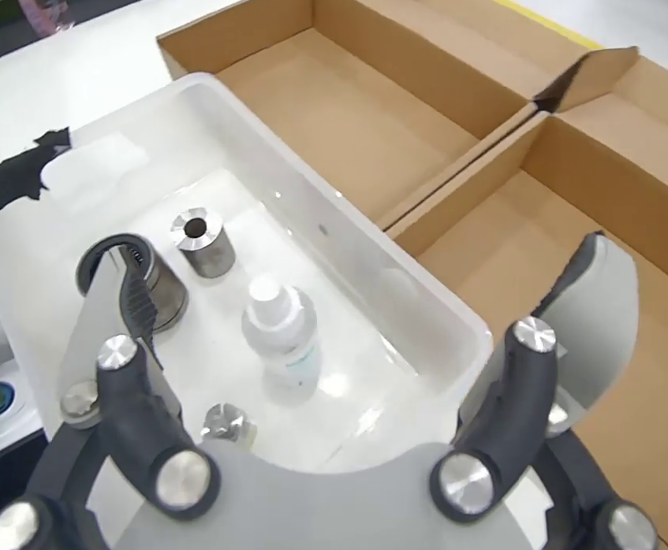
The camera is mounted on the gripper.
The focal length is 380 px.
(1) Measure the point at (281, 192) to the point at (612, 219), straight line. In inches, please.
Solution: 11.5 inches.
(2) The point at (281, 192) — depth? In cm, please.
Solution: 30.1 centimeters.
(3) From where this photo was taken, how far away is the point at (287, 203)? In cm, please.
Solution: 30.5 centimeters.
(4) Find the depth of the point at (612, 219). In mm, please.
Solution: 320 millimeters.
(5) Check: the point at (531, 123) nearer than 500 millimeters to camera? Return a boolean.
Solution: True
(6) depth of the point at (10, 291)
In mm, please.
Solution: 223 millimeters.
